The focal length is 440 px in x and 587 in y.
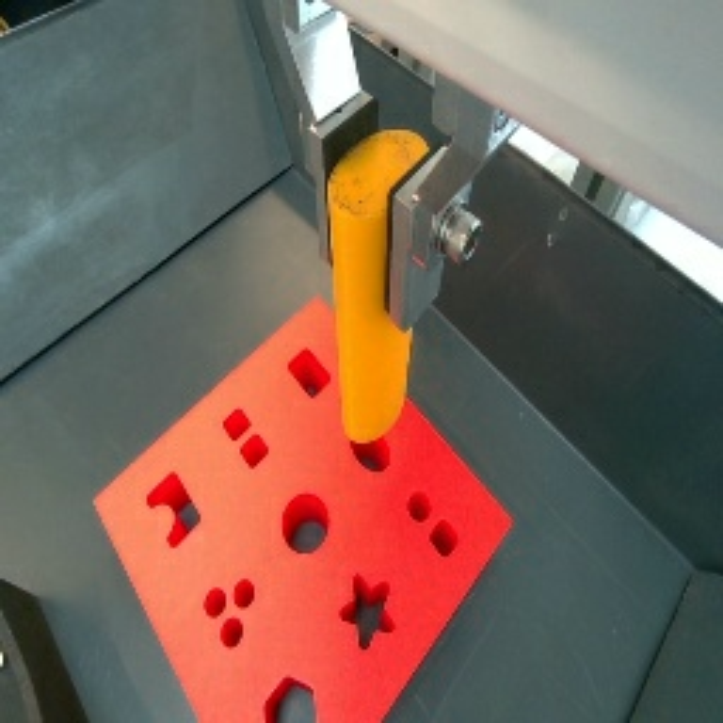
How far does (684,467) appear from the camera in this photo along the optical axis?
0.345 metres

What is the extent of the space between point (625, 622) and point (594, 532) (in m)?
0.056

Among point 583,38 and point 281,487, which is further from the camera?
point 281,487

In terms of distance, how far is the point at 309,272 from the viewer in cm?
50.0

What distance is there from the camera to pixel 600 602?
35.8 cm

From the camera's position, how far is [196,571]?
0.315m

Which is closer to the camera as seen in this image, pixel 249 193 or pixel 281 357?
pixel 281 357

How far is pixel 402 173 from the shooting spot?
0.125 metres

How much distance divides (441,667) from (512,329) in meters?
0.234

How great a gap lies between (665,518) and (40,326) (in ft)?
1.968

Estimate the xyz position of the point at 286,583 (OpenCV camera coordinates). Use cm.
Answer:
(-4.8, 11.9, 31.3)

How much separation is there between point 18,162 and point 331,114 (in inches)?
16.60

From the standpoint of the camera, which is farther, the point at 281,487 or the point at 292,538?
the point at 292,538

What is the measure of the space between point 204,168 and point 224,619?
0.375m

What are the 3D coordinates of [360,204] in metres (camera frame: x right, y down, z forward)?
(0.002, -0.032, 0.120)

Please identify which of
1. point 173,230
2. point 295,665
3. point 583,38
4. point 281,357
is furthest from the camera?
point 173,230

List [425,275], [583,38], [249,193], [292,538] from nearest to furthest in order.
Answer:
[583,38], [425,275], [292,538], [249,193]

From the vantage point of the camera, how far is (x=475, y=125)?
101 millimetres

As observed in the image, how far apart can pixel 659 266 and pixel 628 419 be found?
0.343 ft

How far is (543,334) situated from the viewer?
0.402 m

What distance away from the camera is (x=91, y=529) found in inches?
14.69

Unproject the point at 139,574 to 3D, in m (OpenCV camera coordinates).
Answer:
(-0.153, 0.115, 0.312)

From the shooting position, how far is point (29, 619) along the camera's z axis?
31.9 cm
